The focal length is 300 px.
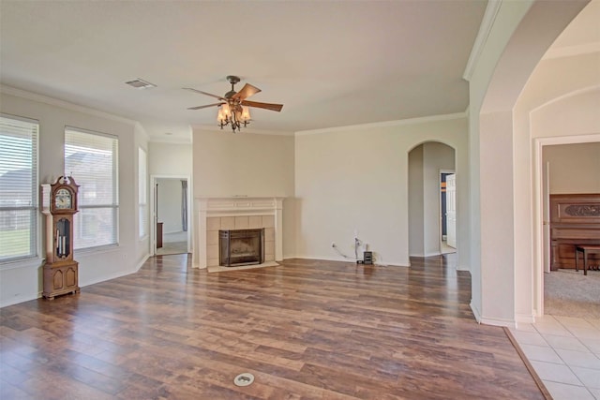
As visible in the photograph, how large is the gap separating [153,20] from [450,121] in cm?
526

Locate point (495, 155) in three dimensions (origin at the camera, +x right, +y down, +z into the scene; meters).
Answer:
(2.09, -0.48, 3.25)

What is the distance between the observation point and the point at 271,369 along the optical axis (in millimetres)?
2482

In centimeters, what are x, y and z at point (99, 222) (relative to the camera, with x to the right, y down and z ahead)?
(-354, 40, 538)

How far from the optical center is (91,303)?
417cm

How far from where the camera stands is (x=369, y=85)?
418cm

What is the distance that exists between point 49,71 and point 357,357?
4669mm

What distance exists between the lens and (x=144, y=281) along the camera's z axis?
527 cm

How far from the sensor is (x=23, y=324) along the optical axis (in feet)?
11.3

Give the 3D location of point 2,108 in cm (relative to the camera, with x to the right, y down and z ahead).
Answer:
(-400, -124, 409)

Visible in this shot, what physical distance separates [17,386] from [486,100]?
475cm

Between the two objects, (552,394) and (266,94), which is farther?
(266,94)

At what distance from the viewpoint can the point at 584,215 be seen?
581 centimetres

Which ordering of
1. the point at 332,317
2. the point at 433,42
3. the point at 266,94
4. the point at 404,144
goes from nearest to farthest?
the point at 433,42 < the point at 332,317 < the point at 266,94 < the point at 404,144

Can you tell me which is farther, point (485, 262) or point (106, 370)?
point (485, 262)

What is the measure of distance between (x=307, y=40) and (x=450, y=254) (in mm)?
6409

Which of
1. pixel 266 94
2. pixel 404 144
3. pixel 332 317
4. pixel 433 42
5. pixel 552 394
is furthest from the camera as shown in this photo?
pixel 404 144

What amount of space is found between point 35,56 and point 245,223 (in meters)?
4.22

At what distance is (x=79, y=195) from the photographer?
5.04 metres

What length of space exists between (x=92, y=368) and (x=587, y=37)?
5293 mm

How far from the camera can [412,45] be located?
3.06 m

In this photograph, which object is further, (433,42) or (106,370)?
(433,42)

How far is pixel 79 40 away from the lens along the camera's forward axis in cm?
294
